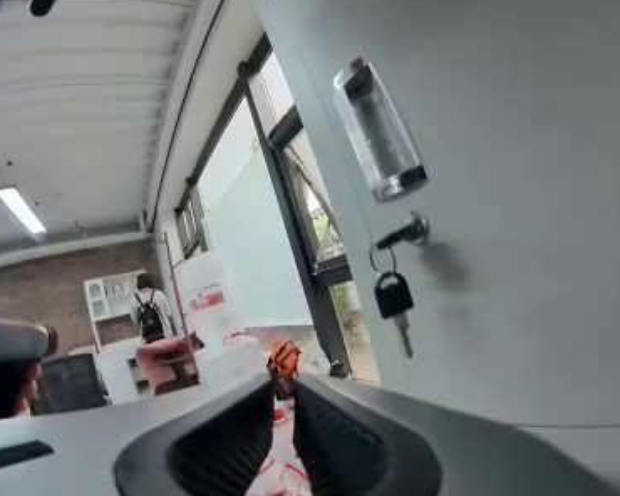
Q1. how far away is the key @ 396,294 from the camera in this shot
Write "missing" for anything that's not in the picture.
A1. The key @ 396,294 sits about 0.15 m away.

